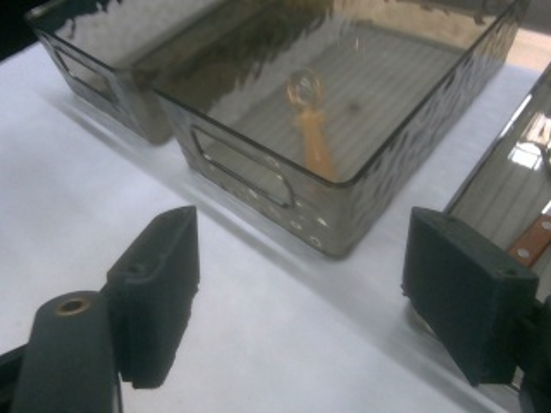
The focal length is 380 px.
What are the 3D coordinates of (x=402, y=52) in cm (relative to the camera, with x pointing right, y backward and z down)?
(12.0, -35.8, -14.7)

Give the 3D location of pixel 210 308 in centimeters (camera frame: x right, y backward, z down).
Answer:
(-3.9, -22.6, 6.2)

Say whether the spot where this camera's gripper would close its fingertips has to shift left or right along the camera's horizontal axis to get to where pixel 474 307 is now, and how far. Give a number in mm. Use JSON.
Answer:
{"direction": "right", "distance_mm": 32}

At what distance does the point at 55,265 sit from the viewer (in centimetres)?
25.7

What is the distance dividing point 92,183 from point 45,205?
3.9 centimetres

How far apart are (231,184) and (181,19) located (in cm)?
29.0

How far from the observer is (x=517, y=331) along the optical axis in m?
0.07

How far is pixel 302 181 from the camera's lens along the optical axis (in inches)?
7.51

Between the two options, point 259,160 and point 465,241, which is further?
point 259,160

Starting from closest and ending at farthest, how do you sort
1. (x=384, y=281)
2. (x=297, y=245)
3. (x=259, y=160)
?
1. (x=259, y=160)
2. (x=384, y=281)
3. (x=297, y=245)

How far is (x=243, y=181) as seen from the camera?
0.24 m

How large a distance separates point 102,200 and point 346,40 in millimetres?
278

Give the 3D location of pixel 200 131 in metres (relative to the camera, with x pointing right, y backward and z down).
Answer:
(-0.047, -0.233, -0.047)

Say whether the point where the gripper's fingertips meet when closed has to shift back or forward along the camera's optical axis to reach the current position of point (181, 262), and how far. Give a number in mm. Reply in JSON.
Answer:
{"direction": "back", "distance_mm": 31}

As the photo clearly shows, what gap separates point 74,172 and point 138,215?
0.08 m

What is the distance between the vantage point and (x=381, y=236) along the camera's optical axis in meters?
0.24

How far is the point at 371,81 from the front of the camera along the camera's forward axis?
0.34 metres

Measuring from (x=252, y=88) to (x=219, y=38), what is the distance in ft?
0.19

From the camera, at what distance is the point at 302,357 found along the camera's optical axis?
0.670 feet

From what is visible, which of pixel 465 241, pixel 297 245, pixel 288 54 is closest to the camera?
pixel 465 241

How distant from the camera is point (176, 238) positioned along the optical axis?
8.0 centimetres

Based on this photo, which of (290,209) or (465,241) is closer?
(465,241)

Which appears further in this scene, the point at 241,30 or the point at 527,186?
the point at 241,30

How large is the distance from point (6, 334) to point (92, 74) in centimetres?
20.4

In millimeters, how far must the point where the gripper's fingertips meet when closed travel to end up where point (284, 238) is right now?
139

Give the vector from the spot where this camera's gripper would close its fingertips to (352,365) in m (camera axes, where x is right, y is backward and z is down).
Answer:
(0.034, -0.086, 0.078)

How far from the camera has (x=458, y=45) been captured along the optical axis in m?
0.35
